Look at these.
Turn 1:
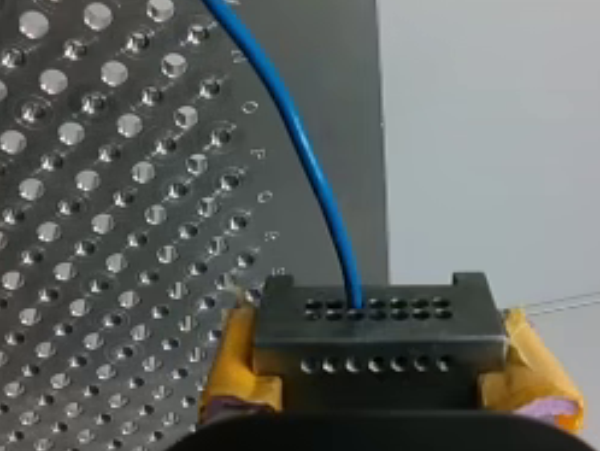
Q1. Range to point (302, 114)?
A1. 27.3 centimeters or so.

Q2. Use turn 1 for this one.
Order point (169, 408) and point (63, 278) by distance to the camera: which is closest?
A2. Point (63, 278) is nearer.

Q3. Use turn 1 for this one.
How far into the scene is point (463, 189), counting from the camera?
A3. Close to 111.5 centimeters.

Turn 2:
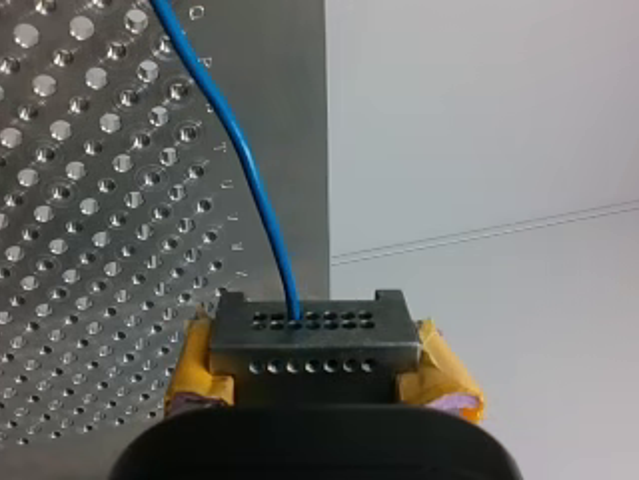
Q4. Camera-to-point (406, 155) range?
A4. It's about 112.5 centimeters away.

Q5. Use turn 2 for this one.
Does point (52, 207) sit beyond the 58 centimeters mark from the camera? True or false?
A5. false

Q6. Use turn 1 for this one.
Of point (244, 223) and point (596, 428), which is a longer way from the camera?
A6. Point (596, 428), by depth.

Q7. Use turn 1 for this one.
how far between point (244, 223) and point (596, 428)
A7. They're about 97.8 centimeters apart.

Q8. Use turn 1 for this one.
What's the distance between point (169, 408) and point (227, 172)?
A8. Around 13.6 centimeters.

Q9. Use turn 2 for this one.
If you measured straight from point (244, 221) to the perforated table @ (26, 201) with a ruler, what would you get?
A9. That's roughly 9.9 centimeters.

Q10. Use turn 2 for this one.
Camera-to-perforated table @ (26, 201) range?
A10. Roughly 26.4 centimeters from the viewpoint.

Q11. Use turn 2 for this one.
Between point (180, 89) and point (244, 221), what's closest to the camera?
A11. The closer one is point (180, 89).

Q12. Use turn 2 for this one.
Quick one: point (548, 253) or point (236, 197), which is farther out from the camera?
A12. That's point (548, 253).

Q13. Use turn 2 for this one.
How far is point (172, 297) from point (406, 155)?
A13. I get 86.0 centimeters.

